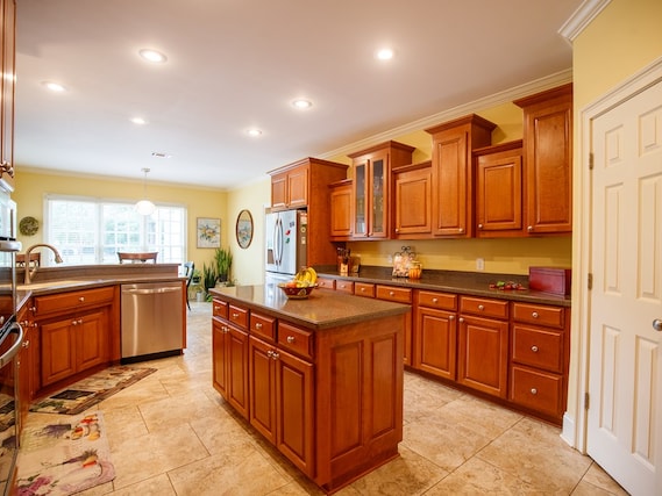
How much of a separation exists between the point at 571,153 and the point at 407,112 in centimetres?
168

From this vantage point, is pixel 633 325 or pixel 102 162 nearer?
pixel 633 325

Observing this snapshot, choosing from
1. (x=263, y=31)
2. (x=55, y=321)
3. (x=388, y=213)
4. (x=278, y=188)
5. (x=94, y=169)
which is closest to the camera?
(x=263, y=31)

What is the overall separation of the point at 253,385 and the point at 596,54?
2875 millimetres

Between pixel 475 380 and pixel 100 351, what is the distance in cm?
349

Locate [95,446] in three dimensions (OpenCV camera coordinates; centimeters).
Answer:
(-146, 124, 213)

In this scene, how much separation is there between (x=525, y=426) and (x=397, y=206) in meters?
2.33

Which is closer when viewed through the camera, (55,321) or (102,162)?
(55,321)

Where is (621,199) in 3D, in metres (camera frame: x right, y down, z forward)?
(1.53, -0.26, 1.75)

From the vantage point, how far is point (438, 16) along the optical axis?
208 centimetres

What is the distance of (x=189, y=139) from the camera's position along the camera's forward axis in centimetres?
455

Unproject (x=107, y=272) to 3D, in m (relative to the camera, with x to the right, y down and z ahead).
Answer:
(-2.43, 0.27, 3.72)

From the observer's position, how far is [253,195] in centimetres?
717

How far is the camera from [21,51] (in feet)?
8.29

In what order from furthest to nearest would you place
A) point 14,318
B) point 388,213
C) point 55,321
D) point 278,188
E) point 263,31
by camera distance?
point 278,188 → point 388,213 → point 55,321 → point 263,31 → point 14,318

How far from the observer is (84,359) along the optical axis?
3.15m

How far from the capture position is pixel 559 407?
229 cm

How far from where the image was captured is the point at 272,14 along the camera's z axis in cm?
209

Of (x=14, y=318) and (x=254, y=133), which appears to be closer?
(x=14, y=318)

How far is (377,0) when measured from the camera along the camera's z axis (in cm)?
195

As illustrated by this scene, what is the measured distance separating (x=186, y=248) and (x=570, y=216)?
715cm

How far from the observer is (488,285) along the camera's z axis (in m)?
3.09

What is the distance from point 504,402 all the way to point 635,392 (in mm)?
1139
